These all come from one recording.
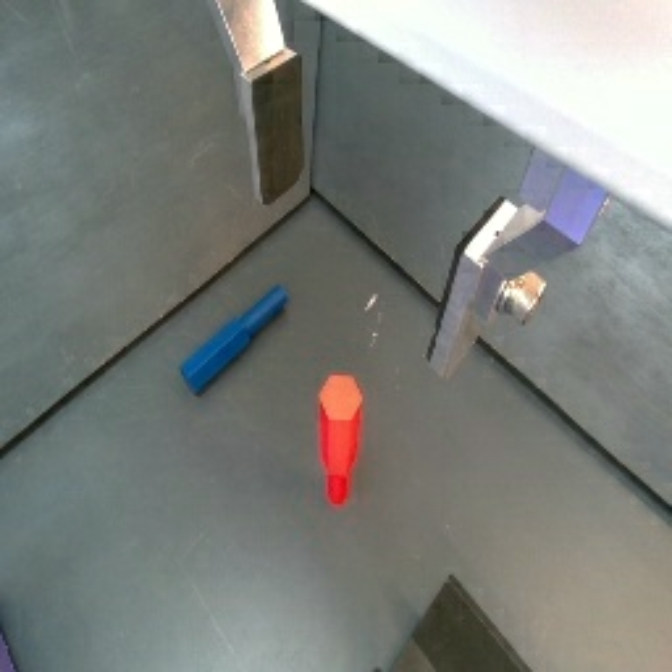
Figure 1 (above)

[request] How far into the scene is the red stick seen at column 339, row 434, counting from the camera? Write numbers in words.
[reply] twenty-two centimetres
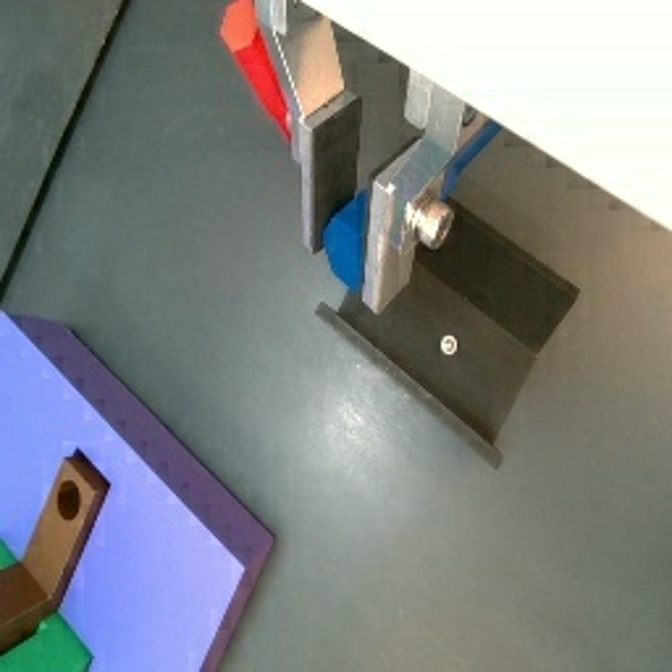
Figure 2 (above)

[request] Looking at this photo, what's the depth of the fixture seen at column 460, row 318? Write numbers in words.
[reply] twenty-seven centimetres
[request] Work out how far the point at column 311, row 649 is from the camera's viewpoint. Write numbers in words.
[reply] twenty-eight centimetres
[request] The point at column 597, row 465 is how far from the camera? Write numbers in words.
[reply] twenty-five centimetres
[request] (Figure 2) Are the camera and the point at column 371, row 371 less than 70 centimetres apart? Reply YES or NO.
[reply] YES
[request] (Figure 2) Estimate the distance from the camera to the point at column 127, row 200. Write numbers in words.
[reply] thirty-four centimetres
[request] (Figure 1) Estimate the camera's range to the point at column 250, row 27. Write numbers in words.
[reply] twelve centimetres
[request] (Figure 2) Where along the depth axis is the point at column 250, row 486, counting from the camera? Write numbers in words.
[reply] thirty centimetres
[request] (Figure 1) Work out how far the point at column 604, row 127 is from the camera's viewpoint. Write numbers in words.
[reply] six centimetres
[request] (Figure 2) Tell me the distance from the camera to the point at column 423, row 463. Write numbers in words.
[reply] twenty-seven centimetres
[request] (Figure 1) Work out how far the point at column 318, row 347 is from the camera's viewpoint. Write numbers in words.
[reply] thirty-five centimetres
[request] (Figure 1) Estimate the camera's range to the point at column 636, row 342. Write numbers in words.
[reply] thirty centimetres
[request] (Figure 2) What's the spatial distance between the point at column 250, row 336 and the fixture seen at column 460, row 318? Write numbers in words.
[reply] fifteen centimetres
